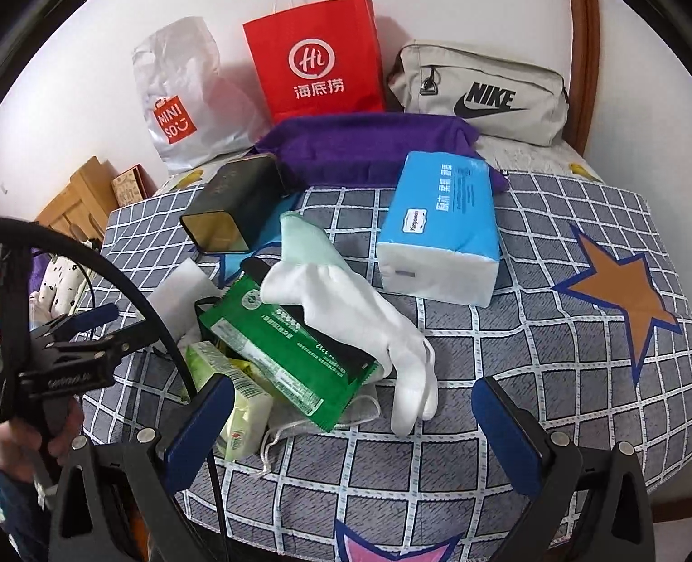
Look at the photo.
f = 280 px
How far off is pixel 234,467 from whoever took this picture?
[a] 6.1 inches
[b] 3.2 inches
a
Pixel 490,509 closer than pixel 568,358?
[a] No
[b] Yes
b
Let me know the depth of pixel 458,427.
[a] 5.9 inches
[b] 11.3 inches
a
Distance of pixel 326,116 from the lens?
[a] 37.4 inches
[b] 18.3 inches
[c] 9.0 inches
b
Judge whether pixel 153,273 lies more than 20 inches away from the camera.
[a] Yes
[b] No
b
What depth would a depth sensor at the camera report for pixel 258,198?
[a] 2.5 inches
[b] 11.7 inches
[c] 5.4 inches
[d] 25.3 inches
b
